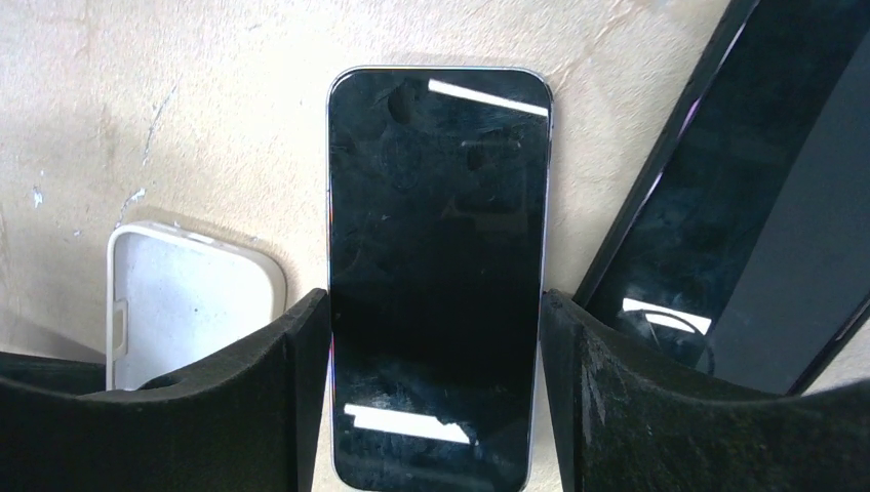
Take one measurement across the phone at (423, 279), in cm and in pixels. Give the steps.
Actual size ≈ 6.8 cm
Edges: (329, 279), (540, 279)
Size in the image = 540 - 329 = 211 px
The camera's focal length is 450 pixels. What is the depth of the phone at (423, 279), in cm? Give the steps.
Distance = focal length × actual size / size in the image = 450 × 6.8 / 211 = 14.5 cm
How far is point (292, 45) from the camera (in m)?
0.153
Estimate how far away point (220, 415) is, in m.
0.067
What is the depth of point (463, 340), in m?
0.146
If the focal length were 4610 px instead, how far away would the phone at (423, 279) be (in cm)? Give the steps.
Distance = focal length × actual size / size in the image = 4610 × 6.8 / 211 = 148.6 cm
